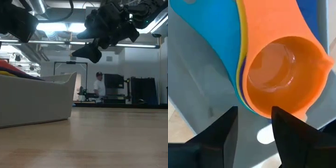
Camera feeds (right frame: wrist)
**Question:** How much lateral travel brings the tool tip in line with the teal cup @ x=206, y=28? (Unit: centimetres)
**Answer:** Probably 3.3 cm left.

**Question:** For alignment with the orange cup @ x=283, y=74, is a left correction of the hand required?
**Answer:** no

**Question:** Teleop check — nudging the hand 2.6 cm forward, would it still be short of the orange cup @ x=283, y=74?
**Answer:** yes

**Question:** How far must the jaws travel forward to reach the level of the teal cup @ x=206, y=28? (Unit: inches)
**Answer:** The teal cup @ x=206, y=28 is 0.5 in ahead.

